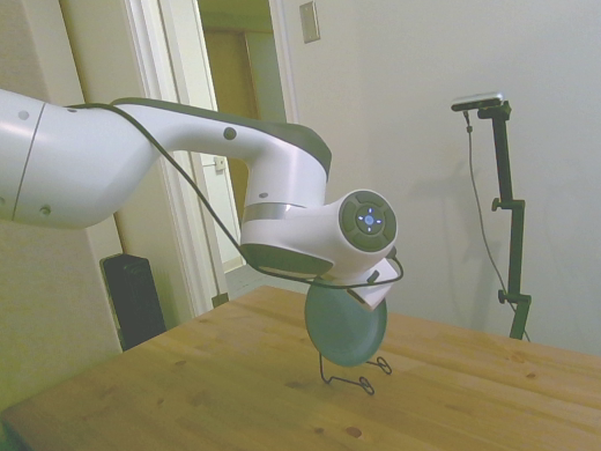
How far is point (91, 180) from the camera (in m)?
0.389
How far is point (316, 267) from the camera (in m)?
0.513
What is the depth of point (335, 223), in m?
0.476
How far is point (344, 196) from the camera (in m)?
0.488
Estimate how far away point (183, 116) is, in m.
0.465
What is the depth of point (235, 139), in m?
0.500
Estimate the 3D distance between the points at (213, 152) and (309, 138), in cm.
11.1
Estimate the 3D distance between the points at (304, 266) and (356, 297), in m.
0.146
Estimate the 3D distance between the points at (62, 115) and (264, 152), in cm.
20.2
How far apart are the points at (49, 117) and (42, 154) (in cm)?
3.6
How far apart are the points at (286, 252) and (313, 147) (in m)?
0.130
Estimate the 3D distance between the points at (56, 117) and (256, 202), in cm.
20.6
